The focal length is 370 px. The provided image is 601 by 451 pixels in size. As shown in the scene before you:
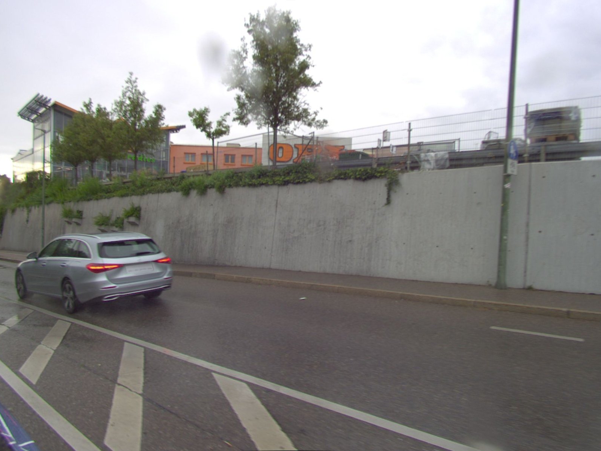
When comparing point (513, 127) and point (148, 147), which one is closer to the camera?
point (513, 127)

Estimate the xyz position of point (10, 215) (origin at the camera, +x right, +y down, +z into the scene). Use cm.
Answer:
(-2648, -87, 3363)

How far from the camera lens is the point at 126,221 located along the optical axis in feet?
57.8

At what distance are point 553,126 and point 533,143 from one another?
1.92 ft

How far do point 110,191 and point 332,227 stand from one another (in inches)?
599

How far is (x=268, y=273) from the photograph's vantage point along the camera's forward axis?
10418 millimetres

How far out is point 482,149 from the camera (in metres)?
8.63

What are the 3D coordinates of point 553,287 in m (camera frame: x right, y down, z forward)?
(4.83, 1.16, 7.27)

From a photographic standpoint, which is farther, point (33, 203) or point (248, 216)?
point (33, 203)

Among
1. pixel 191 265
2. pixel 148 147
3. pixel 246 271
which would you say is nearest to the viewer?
pixel 191 265

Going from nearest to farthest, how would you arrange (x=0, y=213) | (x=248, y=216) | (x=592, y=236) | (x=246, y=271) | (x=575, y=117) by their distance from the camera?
(x=592, y=236), (x=575, y=117), (x=246, y=271), (x=248, y=216), (x=0, y=213)

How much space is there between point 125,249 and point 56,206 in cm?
2284

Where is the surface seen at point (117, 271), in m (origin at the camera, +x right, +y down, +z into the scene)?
(-2.88, 0.69, 5.81)

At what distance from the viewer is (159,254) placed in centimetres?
612

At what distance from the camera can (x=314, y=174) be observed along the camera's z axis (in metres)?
10.8

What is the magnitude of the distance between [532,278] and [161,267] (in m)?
7.00

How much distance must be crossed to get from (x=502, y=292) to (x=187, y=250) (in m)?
6.25

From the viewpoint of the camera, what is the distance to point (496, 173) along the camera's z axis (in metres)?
8.03

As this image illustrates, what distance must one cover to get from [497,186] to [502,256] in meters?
1.42

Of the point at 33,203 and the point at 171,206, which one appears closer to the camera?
the point at 171,206

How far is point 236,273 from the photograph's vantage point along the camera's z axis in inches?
407

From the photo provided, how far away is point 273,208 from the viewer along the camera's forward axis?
11773mm

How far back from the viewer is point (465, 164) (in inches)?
333
